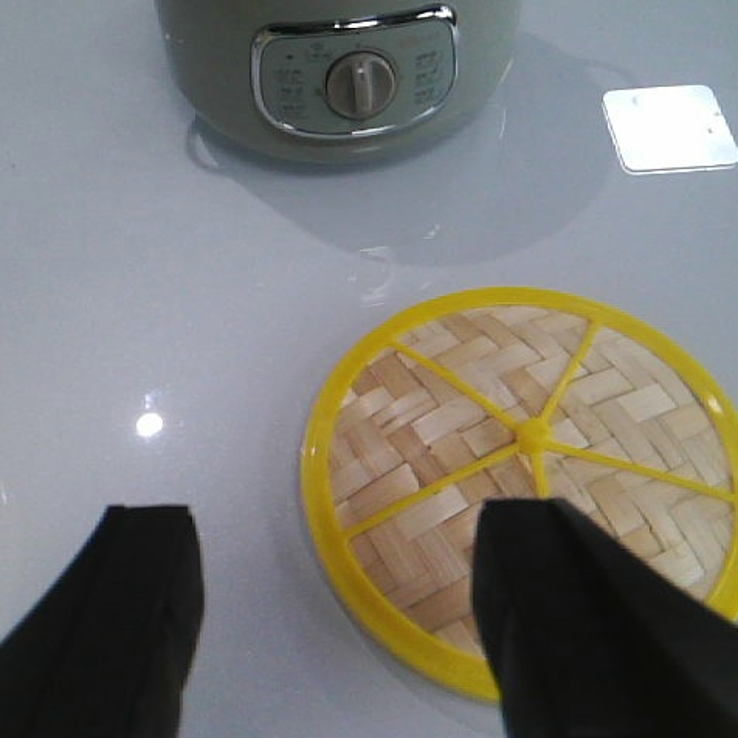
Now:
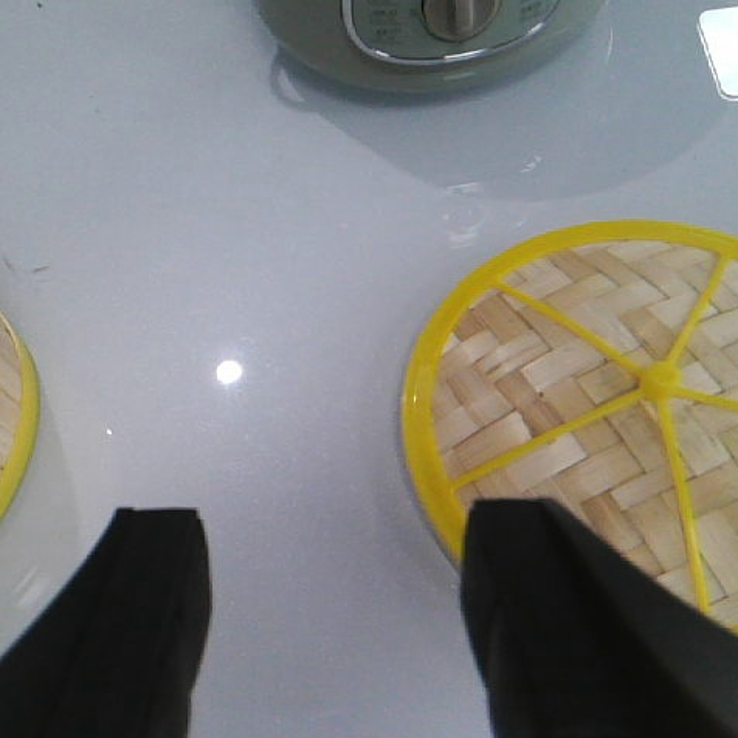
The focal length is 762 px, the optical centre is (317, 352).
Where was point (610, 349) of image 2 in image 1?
[491, 406]
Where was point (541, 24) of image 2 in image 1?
[437, 106]
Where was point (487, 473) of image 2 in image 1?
[379, 523]
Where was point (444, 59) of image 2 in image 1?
[351, 134]
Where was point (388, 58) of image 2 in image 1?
[296, 131]
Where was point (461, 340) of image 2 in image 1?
[358, 395]
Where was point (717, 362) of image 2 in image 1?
[585, 418]
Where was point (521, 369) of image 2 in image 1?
[412, 424]
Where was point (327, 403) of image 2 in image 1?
[231, 456]
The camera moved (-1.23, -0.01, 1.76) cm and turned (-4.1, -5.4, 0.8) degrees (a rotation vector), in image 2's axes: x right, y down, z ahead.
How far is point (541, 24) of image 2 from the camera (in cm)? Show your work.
In image 1: (437, 106)
Lens distortion: small
Corrected for the turn = (437, 106) rotated by (4.1, 5.4, -0.8) degrees = (512, 36)
Parallax in x = 512 - 541 = -29 px
Pixels from centre = 512 - 317 = 195 px
Depth = (focal length × move right - pixels from centre × move ahead) / parallax = (762 × (-1.23) - 195 × 1.76) / (-29) = (-937.26 - 343.2) / (-29) = -1280.46 / (-29) = 44.2 cm
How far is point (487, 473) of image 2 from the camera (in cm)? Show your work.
In image 1: (379, 523)
Lens distortion: small
Corrected for the turn = (379, 523) rotated by (4.1, 5.4, -0.8) degrees = (453, 467)
Parallax in x = 453 - 487 = -34 px
Pixels from centre = 453 - 317 = 136 px
Depth = (focal length × move right - pixels from centre × move ahead) / parallax = (762 × (-1.23) - 136 × 1.76) / (-34) = (-937.26 - 239.36) / (-34) = -1176.62 / (-34) = 34.6 cm
